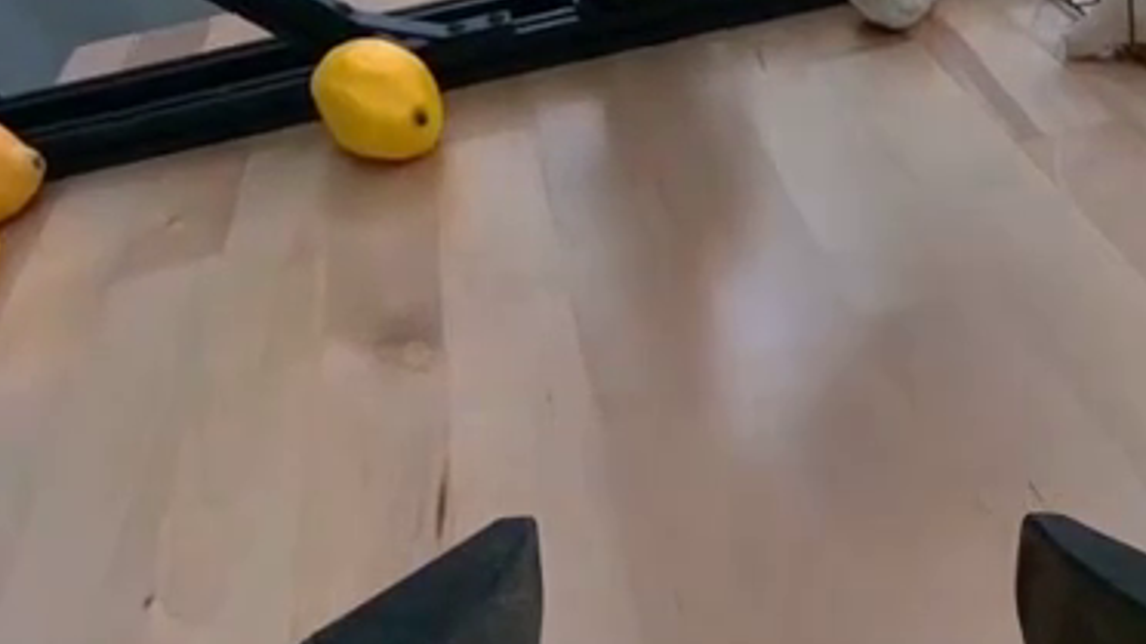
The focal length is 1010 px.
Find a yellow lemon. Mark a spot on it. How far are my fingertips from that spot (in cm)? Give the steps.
Where the fingertips would meet: at (774, 574), depth: about 10.9 cm
Yellow lemon: at (374, 84), depth: about 44.2 cm
Ahead = object depth - fingertip depth = 44.2 - 10.9 = 33.3 cm
Right of the fingertips: about -14.4 cm
Down from the fingertips: about -15.9 cm
Straight-line distance = sqrt(ahead^2 + right^2 + down^2) = sqrt(33.3^2 + (-14.4)^2 + (-15.9)^2) = 39.6 cm
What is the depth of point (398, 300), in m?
0.381
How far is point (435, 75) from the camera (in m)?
0.505
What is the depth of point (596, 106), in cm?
47.6
